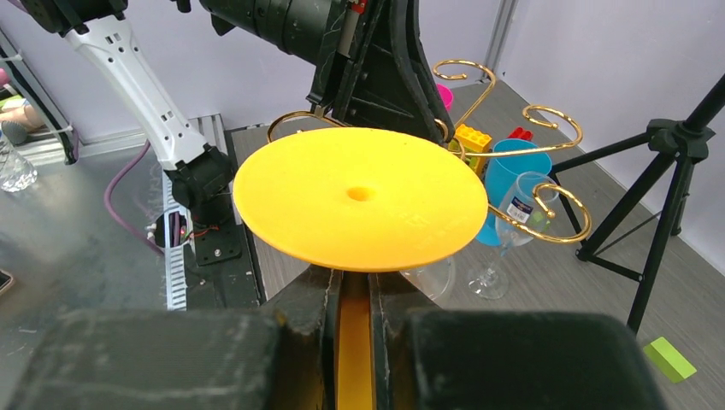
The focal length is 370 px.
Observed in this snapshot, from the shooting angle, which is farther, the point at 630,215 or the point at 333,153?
the point at 630,215

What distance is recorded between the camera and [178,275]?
57.4cm

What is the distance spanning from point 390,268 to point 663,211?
1.549 ft

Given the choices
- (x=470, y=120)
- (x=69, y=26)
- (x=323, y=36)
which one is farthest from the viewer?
(x=470, y=120)

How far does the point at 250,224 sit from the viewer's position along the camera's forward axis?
9.4 centimetres

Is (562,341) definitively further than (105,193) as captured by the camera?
No

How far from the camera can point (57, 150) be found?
0.757 m

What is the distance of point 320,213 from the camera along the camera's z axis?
0.104 metres

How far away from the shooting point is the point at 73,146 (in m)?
0.746

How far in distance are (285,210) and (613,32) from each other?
2.748 ft

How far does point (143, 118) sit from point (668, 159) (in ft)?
2.123

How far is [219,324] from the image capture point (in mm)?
33

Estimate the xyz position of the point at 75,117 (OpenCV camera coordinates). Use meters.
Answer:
(-0.583, -0.180, 0.739)

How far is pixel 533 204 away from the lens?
411mm

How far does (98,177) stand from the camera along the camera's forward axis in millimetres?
714

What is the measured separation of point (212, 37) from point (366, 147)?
0.741m

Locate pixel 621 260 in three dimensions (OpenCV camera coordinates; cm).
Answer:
(42.9, 9.1, 61.0)
